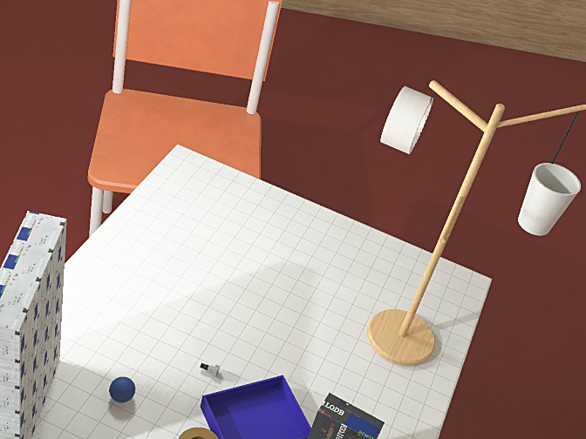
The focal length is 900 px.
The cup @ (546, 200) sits 1.31m from the camera.
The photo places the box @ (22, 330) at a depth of 1.08m.
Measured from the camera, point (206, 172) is 1.83m away.
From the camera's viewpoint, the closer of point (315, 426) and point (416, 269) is point (315, 426).
